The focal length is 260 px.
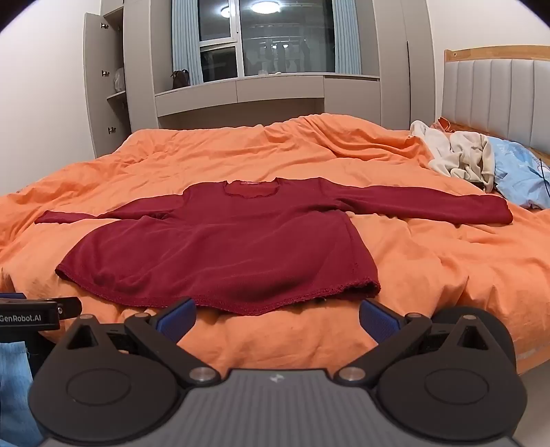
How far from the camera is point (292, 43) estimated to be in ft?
7.146

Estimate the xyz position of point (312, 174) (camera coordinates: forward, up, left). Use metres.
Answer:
(0.771, 0.203, -0.108)

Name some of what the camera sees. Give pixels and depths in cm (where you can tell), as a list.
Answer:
- light blue pillow (522, 171)
- orange duvet (429, 261): 24.7 cm
- padded headboard (498, 96)

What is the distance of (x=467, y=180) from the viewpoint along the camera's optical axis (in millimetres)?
640

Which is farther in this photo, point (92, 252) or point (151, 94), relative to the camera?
point (151, 94)

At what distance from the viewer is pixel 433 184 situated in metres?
0.560

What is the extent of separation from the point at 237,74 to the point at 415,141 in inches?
84.62

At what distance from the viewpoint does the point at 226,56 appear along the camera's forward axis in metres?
2.161

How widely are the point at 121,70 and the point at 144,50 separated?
390 millimetres

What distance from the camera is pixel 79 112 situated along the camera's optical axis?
1.443m

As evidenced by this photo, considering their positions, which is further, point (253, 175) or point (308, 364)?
point (253, 175)

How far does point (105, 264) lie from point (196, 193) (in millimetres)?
432

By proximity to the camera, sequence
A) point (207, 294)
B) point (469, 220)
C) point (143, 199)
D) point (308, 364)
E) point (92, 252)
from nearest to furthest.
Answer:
point (308, 364) < point (207, 294) < point (92, 252) < point (469, 220) < point (143, 199)

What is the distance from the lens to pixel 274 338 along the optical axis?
201 mm

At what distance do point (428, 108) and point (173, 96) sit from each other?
2.206 metres

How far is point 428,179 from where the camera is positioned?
0.586 m

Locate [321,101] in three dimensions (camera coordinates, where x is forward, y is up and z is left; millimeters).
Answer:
(1821, 1115, -357)

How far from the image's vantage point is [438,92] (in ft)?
5.384
